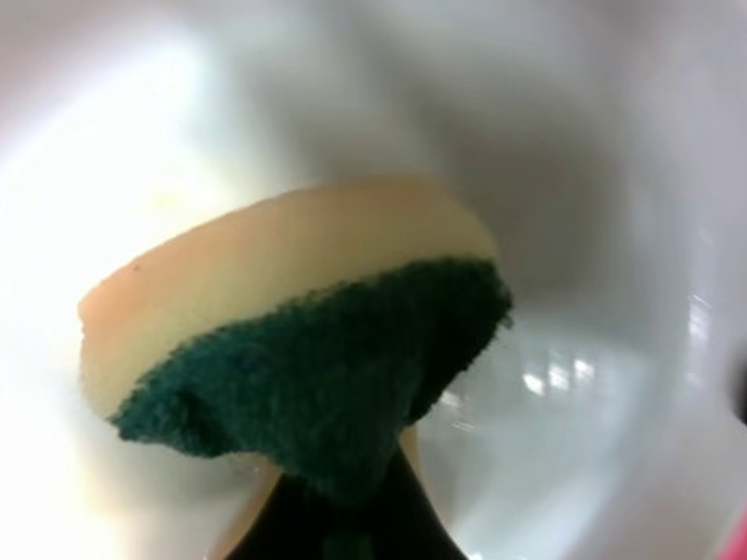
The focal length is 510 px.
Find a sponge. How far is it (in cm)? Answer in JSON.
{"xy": [285, 332], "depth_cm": 7.6}
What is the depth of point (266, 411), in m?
0.077
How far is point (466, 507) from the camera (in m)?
0.110
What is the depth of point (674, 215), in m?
0.097
